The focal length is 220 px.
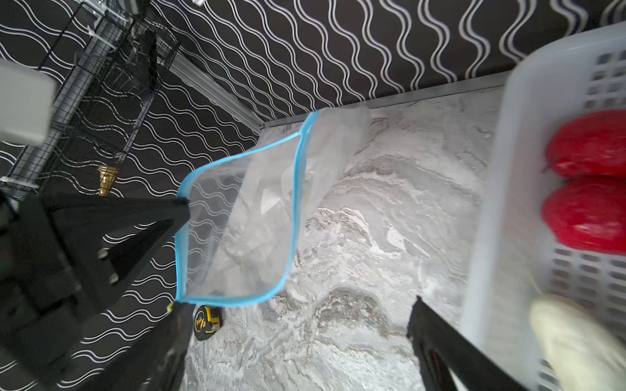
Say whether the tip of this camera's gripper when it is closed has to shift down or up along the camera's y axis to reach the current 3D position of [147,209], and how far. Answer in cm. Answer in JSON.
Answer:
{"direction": "up", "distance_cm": 3.7}

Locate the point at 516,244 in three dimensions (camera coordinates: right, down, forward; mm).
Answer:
(182, 44, 185)

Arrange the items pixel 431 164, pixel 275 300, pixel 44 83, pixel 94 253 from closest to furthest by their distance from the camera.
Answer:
pixel 44 83, pixel 94 253, pixel 431 164, pixel 275 300

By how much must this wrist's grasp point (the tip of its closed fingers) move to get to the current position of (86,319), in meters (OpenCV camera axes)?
(-0.129, 0.024, 0.038)

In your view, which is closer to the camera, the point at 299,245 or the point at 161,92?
the point at 299,245

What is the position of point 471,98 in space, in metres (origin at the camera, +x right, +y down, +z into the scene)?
(0.243, -0.121, 0.313)

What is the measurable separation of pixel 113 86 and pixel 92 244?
52.3cm

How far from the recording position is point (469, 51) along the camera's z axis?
0.315m

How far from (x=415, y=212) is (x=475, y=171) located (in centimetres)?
8.5

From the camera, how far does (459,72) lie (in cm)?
34.6

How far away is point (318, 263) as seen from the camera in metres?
0.384

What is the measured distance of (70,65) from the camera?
0.435 meters

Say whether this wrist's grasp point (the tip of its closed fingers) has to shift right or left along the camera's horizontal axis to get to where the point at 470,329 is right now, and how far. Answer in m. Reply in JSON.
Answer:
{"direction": "right", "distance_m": 0.122}

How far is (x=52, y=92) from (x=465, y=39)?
0.426 metres

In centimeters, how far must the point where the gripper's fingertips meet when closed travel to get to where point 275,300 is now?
35.9

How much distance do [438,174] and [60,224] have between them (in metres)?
0.374

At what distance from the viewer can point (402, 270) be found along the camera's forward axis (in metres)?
0.294

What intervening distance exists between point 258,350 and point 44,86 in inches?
17.42

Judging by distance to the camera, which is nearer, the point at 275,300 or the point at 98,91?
the point at 275,300

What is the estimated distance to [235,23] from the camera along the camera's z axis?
422 mm

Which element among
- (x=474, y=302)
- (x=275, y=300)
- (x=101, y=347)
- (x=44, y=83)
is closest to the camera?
(x=44, y=83)

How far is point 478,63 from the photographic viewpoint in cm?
32.4

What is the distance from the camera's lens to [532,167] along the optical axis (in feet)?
0.657

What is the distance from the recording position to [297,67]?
470 millimetres

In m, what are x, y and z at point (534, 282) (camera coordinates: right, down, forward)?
(0.215, 0.080, 0.202)

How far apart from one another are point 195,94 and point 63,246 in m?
0.598

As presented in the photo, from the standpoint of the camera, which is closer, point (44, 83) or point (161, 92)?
point (44, 83)
